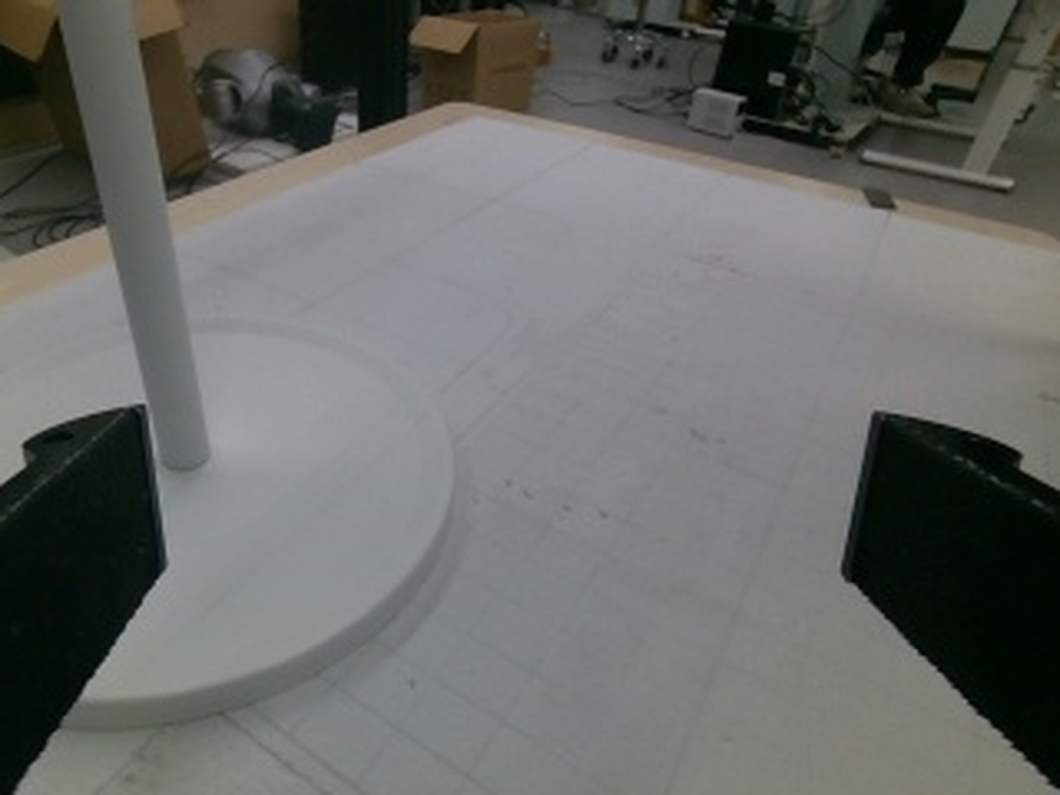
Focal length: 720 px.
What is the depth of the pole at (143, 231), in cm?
21.6
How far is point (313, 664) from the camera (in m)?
0.22
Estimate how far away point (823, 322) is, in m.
0.43
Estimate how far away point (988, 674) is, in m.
0.07
